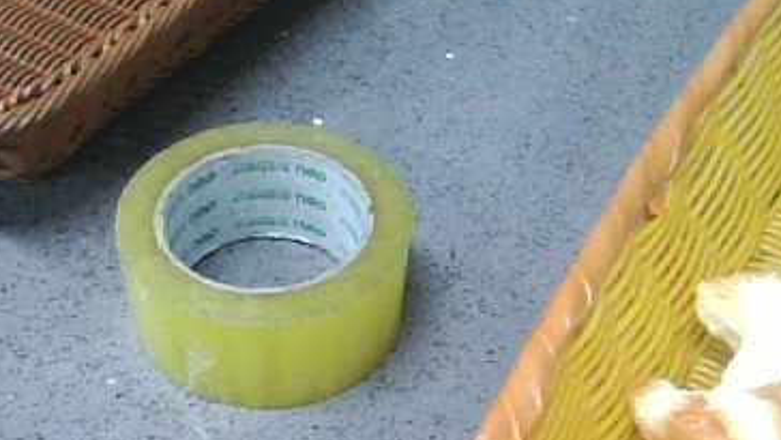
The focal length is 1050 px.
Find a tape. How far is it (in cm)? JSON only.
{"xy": [260, 181], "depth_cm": 43.2}
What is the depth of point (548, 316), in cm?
32.5
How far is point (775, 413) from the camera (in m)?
0.316
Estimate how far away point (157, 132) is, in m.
0.502
